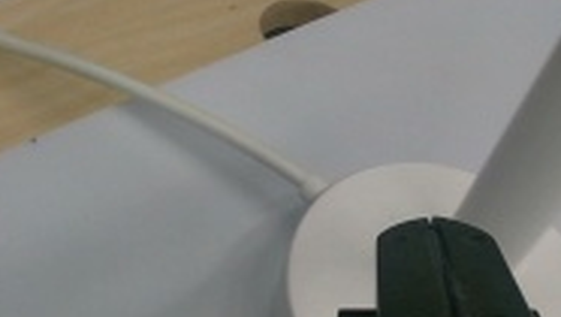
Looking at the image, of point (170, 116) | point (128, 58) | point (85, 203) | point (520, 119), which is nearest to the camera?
point (520, 119)

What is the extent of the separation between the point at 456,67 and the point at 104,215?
17.3cm

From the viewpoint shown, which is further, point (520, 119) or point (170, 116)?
point (170, 116)

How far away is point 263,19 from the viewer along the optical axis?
342 millimetres

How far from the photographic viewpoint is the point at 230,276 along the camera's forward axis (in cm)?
21.8

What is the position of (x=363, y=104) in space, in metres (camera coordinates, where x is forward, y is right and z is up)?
(0.281, 0.036, 0.023)

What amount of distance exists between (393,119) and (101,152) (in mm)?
117

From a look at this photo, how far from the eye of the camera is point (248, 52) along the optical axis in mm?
290

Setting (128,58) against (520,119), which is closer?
(520,119)

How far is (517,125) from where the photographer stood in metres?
0.14

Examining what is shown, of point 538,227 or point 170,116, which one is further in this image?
point 170,116

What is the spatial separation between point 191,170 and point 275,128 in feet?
0.13

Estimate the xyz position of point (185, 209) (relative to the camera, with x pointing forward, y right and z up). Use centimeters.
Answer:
(23.3, -3.2, -1.8)

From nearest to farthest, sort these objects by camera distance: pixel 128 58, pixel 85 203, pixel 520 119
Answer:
pixel 520 119, pixel 85 203, pixel 128 58

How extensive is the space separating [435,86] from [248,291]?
13.7 cm

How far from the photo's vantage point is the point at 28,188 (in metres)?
0.23

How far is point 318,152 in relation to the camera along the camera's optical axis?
25.9 centimetres

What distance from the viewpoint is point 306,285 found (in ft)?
0.61

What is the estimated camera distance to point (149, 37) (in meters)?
0.32

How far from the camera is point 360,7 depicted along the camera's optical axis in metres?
0.32

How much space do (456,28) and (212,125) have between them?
0.487 feet

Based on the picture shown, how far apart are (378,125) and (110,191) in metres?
0.11

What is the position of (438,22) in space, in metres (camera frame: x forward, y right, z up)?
(0.326, 0.079, 0.067)
